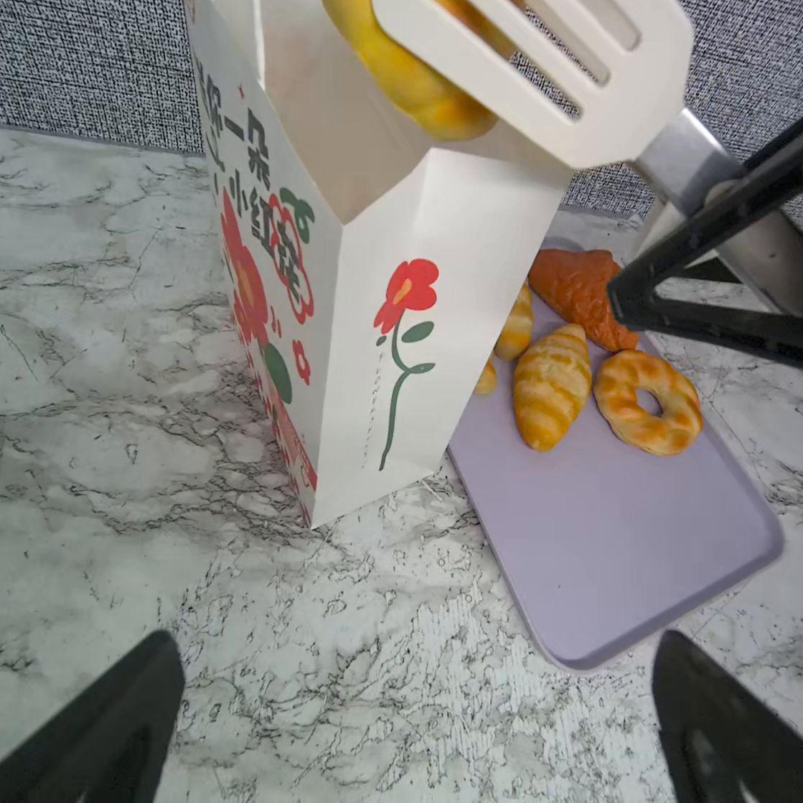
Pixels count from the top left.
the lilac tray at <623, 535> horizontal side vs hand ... Right.
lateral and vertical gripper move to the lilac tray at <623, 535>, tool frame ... Right 0.18 m and down 0.20 m.
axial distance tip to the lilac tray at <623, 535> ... 0.25 m.
